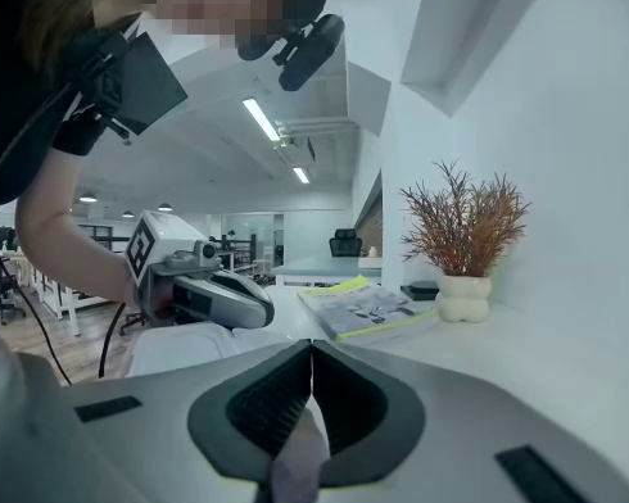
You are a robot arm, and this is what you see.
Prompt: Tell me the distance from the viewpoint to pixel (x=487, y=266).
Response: around 0.258 m

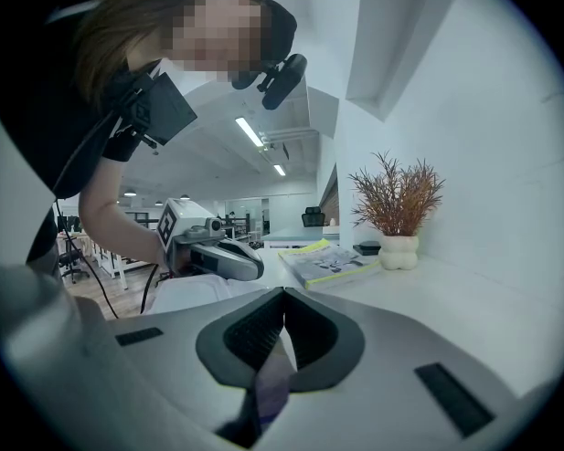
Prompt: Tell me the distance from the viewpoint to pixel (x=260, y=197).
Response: around 4.739 m

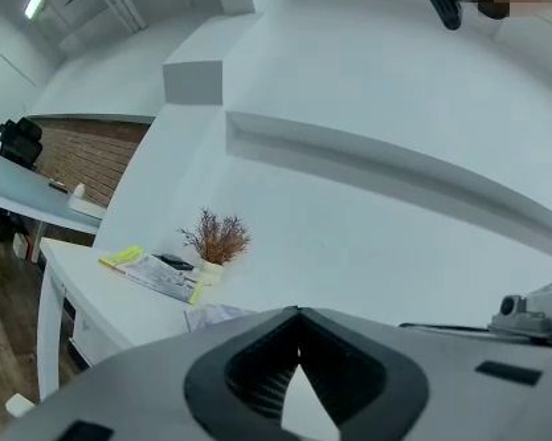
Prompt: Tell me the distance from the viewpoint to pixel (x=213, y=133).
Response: around 0.875 m

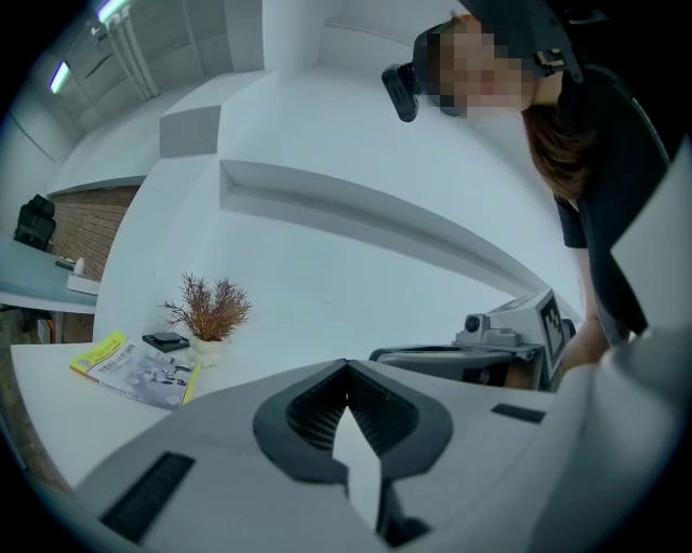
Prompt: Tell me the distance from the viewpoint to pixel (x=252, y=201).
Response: around 0.666 m

